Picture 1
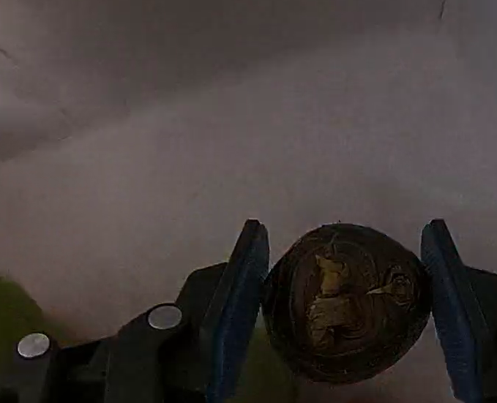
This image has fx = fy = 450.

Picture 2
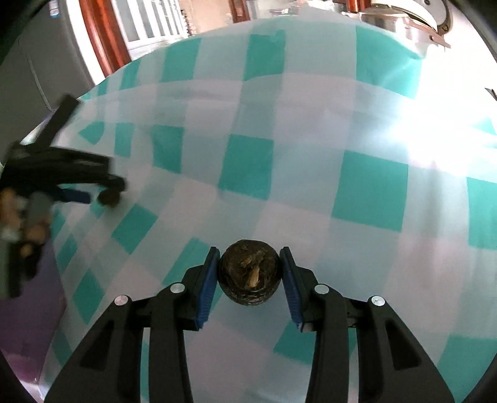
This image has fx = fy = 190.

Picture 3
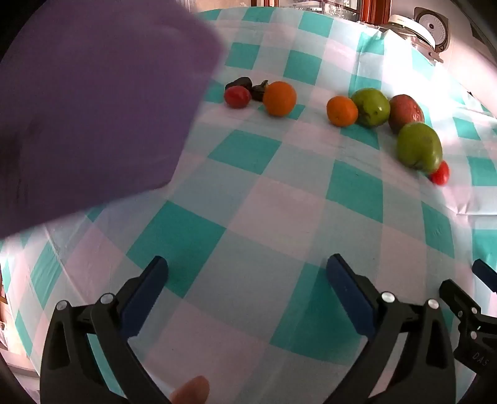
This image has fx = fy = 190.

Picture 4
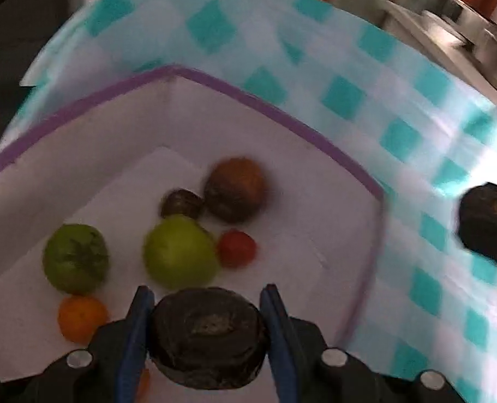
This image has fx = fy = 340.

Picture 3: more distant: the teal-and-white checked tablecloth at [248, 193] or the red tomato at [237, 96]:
the red tomato
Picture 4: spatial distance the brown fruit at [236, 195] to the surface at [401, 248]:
253 mm
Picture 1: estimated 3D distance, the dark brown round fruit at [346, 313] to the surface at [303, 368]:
18 mm
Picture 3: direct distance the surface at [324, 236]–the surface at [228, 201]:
74 mm
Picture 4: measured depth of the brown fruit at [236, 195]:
317 mm
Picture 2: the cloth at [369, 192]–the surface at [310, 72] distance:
102 mm
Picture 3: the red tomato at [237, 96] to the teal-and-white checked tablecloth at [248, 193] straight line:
150 mm
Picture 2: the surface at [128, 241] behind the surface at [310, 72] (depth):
81 mm
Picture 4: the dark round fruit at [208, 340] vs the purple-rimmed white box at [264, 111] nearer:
the dark round fruit
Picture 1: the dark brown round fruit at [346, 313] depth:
96 mm
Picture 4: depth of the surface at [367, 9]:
1278 mm
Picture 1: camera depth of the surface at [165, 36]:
138 mm
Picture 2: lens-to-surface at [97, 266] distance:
177 mm
